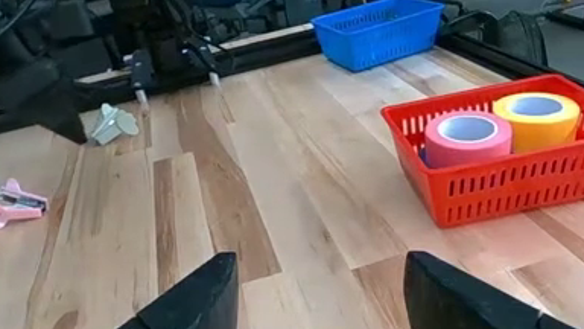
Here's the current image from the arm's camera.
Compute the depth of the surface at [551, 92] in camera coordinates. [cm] 42.4cm
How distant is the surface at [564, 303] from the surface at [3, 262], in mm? 418mm
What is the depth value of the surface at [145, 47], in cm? 70.4cm
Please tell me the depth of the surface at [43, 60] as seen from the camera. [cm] 43.9cm
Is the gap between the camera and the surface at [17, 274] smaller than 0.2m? no
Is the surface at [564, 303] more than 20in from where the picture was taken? no
